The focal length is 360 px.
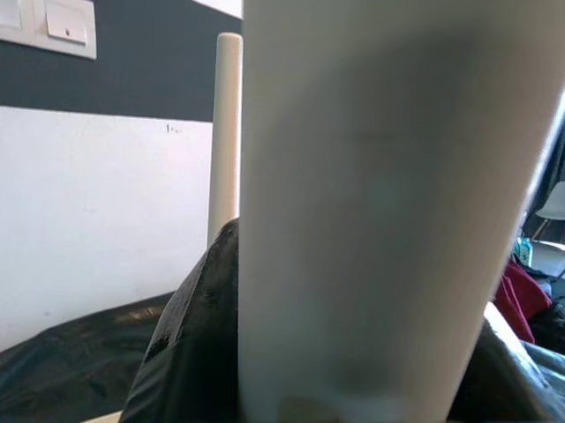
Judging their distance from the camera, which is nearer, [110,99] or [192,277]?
[192,277]

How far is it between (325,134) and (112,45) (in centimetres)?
54.3

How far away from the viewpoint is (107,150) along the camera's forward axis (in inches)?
20.66

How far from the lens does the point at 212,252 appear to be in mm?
76

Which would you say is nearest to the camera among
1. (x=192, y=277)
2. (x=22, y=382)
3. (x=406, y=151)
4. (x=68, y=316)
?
(x=406, y=151)

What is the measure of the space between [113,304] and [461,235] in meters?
0.635

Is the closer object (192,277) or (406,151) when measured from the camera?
(406,151)

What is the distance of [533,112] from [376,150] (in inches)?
0.79

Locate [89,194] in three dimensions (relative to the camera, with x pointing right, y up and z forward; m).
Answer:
(-0.283, 0.024, 0.521)

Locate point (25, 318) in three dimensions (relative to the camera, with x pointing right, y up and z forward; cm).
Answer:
(-35.2, -14.5, 48.7)

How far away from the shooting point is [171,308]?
6.4 cm

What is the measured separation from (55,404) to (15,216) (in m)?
0.233

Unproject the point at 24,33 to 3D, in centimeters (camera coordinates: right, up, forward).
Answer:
(-29.6, 20.1, 40.9)

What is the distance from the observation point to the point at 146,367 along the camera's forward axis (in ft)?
0.186

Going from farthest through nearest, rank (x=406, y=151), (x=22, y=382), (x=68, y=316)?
(x=68, y=316), (x=22, y=382), (x=406, y=151)

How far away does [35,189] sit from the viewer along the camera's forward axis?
46.7 cm

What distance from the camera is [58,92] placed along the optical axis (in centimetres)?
45.3

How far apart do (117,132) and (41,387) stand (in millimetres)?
341

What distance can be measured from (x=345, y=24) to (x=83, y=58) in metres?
0.527

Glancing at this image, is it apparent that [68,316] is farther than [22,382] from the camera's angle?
Yes

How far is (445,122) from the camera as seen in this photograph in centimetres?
4.7

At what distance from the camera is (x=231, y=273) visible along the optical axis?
7.0cm

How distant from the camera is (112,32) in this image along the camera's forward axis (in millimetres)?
482
